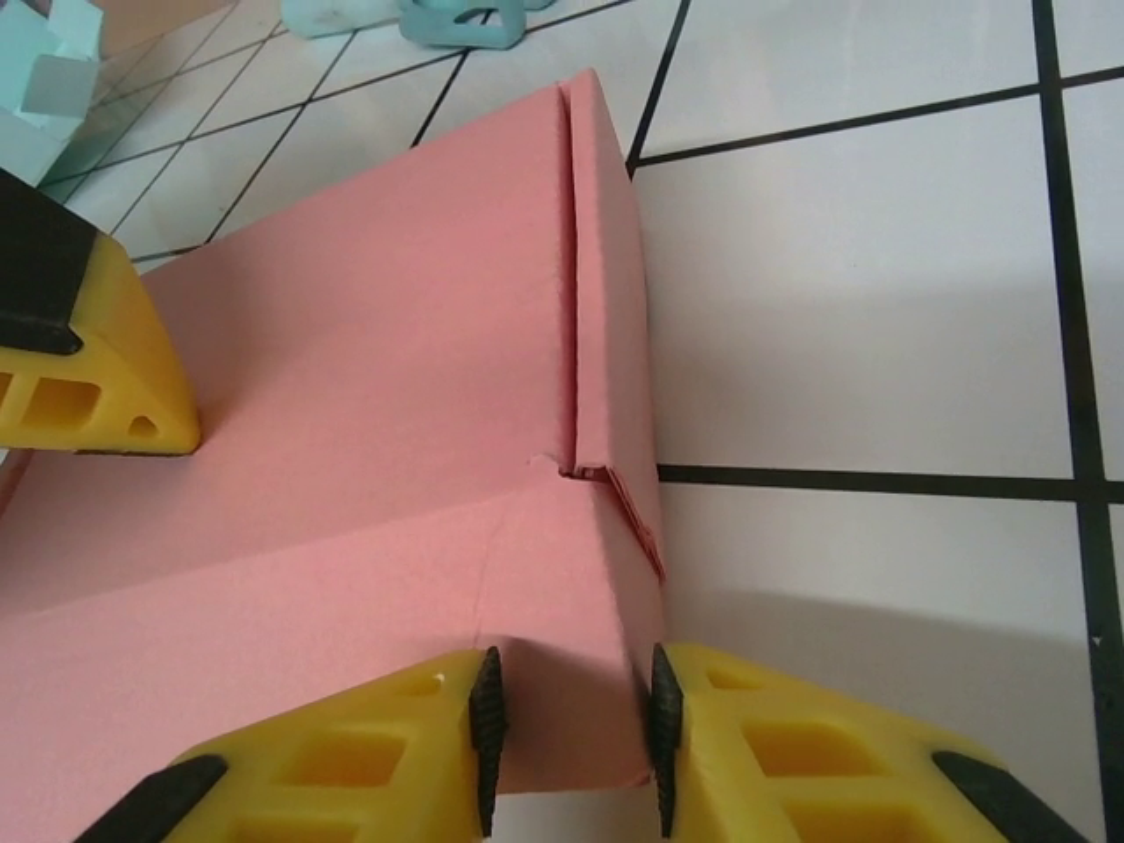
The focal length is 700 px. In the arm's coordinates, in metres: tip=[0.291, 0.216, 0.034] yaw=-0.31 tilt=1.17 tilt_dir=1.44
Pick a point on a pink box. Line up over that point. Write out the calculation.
Pink box: pixel (418, 482)
Going straight down, the gripper lands at: (576, 685)
Offset right in the image ≈ -0.021 m
Offset up in the image ≈ 0.031 m
Image right, in the arm's axes = (cos(yaw), sin(yaw)) = (cos(-0.31), sin(-0.31)) = (0.952, -0.305)
Image up, in the arm's axes = (-sin(yaw), cos(yaw)) = (0.305, 0.952)
Move = offset right * image right + offset up * image up = -0.021 * (0.952, -0.305) + 0.031 * (0.305, 0.952) = (-0.011, 0.036) m
Goal = tip + move = (0.291, 0.216) + (-0.011, 0.036) = (0.280, 0.252) m
Length of the move = sqrt((-0.011)^2 + 0.036^2) = 0.038 m
Lined up before moving (within 0.02 m)? 0.038 >= 0.02, so no
